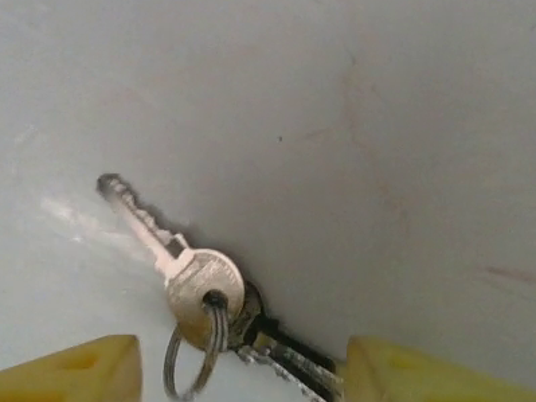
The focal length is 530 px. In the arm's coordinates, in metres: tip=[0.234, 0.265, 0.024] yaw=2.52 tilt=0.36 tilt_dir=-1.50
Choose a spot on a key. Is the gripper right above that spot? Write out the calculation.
Key: pixel (172, 253)
Spot straight below the gripper: (260, 325)
Error right in the image ≈ -0.019 m
Error up in the image ≈ 0.013 m
Image right, in the arm's axes = (cos(yaw), sin(yaw)) = (cos(2.52), sin(2.52)) = (-0.813, 0.582)
Image up, in the arm's axes = (-sin(yaw), cos(yaw)) = (-0.582, -0.813)
Move = error right × image right + error up × image up = -0.019 × (-0.813, 0.582) + 0.013 × (-0.582, -0.813) = (0.008, -0.022) m
New position = tip + move = (0.234, 0.265) + (0.008, -0.022) = (0.242, 0.243) m
Distance to move = √(0.008² + (-0.022)²) = 0.023 m
Lined up (within 0.02 m)? 0.023 ≥ 0.02, so no
